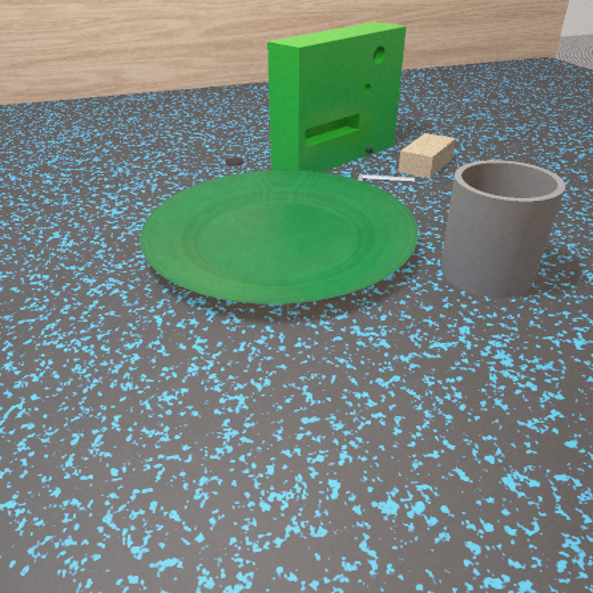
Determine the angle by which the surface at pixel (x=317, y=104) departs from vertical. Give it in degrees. 0
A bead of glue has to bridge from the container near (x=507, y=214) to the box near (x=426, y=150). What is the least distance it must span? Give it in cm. 15.2
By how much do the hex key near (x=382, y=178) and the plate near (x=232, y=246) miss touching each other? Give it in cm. 2.5
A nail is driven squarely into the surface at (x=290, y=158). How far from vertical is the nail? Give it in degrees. 90
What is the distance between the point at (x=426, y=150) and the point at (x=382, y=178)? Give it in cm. 5.8
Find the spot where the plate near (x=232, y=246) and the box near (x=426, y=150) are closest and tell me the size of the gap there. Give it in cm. 8.1
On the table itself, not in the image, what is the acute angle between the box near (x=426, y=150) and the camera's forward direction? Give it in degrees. 34
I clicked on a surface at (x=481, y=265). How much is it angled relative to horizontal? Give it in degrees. 88
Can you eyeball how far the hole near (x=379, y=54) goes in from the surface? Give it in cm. 1.2
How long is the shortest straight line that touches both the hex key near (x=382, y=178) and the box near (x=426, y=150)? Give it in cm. 1.4
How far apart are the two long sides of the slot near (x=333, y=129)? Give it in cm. 2.0
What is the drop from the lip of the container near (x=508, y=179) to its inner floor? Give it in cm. 7.7
